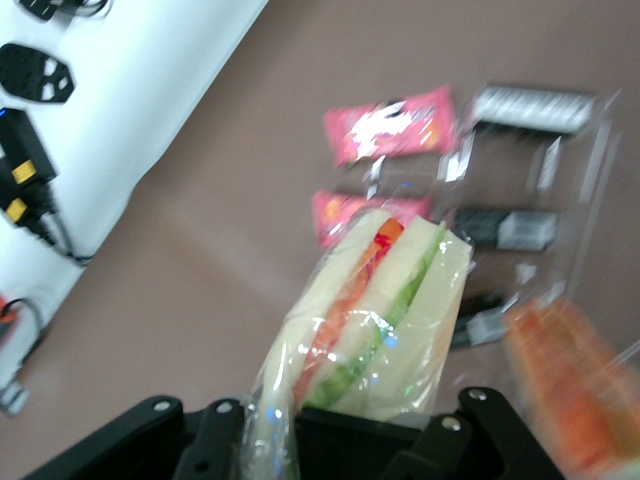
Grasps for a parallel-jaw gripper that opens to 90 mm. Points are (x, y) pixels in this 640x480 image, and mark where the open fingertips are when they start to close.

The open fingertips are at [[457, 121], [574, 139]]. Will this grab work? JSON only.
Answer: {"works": true}

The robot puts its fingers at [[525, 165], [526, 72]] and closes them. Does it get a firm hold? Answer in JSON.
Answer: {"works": true}

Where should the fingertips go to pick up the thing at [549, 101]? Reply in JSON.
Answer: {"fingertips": [[510, 151], [525, 81]]}

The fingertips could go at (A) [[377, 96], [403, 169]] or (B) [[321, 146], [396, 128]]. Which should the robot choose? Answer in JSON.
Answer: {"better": "A", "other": "finger_hits_object"}

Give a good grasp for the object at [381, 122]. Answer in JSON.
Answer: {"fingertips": [[386, 98], [394, 167]]}

